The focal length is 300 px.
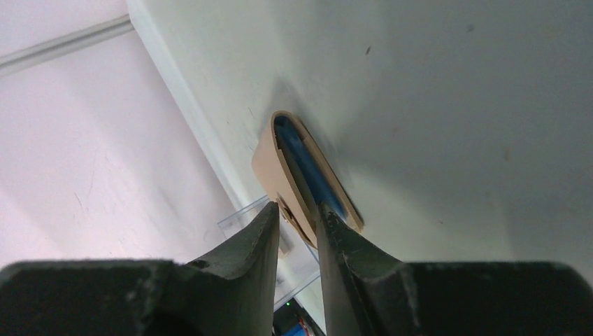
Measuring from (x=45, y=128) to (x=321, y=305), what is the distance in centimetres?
75.5

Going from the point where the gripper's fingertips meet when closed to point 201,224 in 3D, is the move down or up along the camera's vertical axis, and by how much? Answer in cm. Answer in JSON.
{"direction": "down", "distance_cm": 15.2}

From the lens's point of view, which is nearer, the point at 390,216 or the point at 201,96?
the point at 390,216

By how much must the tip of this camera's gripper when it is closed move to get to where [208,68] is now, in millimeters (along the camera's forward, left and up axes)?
(123, 81, 109)

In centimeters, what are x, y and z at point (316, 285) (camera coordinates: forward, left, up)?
(38.0, -2.2, -14.8)

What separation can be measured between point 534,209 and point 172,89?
70.8 cm

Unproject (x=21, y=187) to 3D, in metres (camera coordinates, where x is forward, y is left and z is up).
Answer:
(0.711, 0.663, -0.043)

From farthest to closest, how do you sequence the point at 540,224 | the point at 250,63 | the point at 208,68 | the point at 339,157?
the point at 208,68, the point at 250,63, the point at 339,157, the point at 540,224

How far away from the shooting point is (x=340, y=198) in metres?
0.15

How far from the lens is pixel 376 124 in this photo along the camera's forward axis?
103 mm

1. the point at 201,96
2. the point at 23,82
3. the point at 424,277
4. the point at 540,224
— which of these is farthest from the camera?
the point at 23,82

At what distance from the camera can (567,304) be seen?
0.03m

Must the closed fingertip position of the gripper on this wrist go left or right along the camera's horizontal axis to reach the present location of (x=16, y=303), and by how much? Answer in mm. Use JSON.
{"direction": "left", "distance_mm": 29}

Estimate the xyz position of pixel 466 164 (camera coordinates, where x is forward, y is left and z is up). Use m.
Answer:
(0.079, -0.044, 0.001)

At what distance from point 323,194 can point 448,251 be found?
0.06 m

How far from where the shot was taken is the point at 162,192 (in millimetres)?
854

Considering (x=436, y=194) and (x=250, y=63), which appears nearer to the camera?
(x=436, y=194)

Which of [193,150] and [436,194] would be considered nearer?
[436,194]

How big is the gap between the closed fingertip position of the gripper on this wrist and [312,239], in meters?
0.03

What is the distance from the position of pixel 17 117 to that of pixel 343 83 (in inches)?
34.79

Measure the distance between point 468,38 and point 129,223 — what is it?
939 millimetres

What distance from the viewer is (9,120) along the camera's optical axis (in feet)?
2.23

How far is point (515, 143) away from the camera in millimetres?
65

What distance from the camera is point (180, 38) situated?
309mm

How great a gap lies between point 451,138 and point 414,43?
26mm

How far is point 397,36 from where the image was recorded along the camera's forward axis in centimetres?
7.7

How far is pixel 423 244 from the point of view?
0.12m
